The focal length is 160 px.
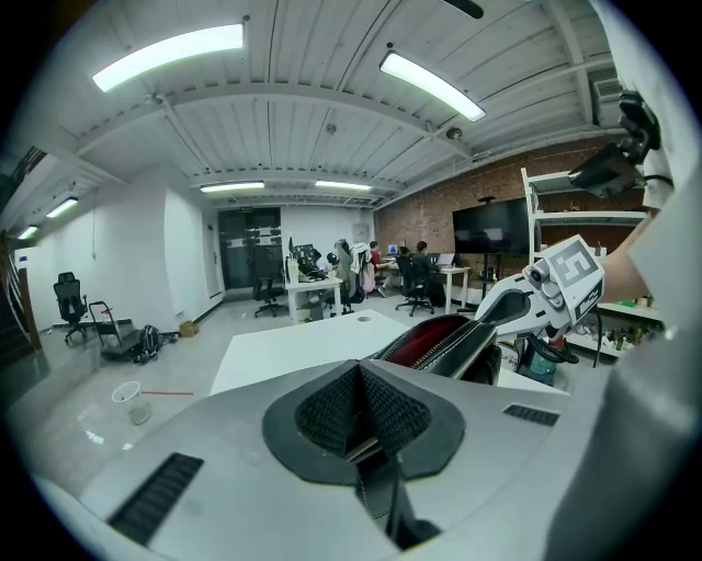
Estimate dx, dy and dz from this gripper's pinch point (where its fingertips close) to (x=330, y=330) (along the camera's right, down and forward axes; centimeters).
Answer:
(-10.5, 14.9, 48.2)

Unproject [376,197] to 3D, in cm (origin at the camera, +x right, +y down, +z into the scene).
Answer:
(58.1, -228.4, 451.1)

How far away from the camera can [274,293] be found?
2967 mm

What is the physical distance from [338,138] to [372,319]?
2.721 metres

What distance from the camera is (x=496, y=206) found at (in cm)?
179.3

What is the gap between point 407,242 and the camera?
4090 millimetres

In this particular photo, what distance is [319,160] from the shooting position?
2.670 m

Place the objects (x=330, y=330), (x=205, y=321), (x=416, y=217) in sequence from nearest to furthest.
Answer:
(x=330, y=330) < (x=205, y=321) < (x=416, y=217)

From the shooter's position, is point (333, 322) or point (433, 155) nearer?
point (333, 322)

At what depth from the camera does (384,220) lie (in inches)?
192.25

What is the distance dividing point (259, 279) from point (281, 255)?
180.9 cm

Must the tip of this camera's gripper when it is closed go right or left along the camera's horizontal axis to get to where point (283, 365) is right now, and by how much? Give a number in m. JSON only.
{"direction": "left", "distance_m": 0.206}

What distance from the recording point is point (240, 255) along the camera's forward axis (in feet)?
13.582

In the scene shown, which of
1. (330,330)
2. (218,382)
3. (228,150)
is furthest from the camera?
(228,150)

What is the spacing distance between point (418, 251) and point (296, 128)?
106.76 inches

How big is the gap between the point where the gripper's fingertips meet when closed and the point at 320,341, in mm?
459

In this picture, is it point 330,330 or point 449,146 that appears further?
point 449,146

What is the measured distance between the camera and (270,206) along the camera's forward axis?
4.245 meters

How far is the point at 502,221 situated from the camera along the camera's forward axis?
1.753m

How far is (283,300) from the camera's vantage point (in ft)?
11.580

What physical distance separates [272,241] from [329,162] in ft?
9.166

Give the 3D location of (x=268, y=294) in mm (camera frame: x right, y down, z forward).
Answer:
(-1668, 341, 2882)

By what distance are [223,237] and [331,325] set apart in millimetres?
5089

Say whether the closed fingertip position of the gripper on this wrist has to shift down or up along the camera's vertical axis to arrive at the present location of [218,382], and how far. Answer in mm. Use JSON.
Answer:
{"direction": "down", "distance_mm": 201}

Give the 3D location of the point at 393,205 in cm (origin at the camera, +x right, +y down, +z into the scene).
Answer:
(103.3, -201.2, 441.4)

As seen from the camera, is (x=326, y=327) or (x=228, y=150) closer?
(x=326, y=327)

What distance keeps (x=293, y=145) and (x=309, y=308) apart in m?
2.561
